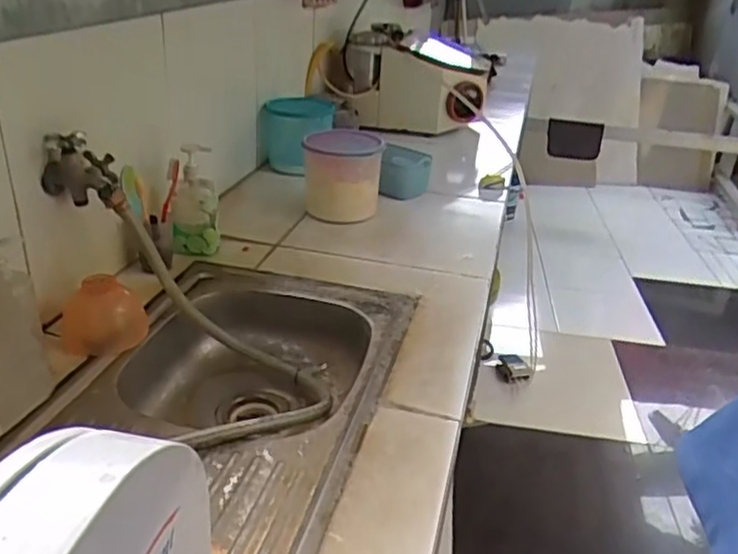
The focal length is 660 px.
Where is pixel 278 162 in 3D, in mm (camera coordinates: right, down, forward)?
(-234, -293, 1695)

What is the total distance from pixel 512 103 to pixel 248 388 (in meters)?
1.69

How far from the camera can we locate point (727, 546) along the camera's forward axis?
35.0 cm

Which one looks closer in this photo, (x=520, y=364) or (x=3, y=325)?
(x=3, y=325)

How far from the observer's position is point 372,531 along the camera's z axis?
0.67 metres

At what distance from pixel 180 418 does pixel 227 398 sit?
0.261 feet

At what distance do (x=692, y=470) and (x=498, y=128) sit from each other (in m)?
1.94

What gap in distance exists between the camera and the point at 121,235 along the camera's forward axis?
108.0 centimetres

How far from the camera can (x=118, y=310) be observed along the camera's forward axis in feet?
3.07

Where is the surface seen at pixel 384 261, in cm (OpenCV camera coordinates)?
(2.8, -2.8, 119.9)

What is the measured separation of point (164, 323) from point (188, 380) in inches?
4.11

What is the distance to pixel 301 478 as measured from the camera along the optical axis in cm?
72.4

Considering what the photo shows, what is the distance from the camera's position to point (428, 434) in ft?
2.64

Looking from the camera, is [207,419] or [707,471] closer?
[707,471]

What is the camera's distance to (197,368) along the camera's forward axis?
1055mm

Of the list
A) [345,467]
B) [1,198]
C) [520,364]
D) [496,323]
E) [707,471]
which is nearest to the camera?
[707,471]

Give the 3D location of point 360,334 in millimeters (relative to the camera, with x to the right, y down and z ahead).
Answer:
(-14, 91, 1045)

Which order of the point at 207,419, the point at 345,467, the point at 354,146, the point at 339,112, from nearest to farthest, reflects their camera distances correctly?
the point at 345,467 → the point at 207,419 → the point at 354,146 → the point at 339,112

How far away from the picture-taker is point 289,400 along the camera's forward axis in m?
1.02

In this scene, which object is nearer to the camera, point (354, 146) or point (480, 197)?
point (354, 146)

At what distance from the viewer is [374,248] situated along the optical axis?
125.3 cm

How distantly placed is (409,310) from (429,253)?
0.640 ft

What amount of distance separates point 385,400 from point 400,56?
4.228ft
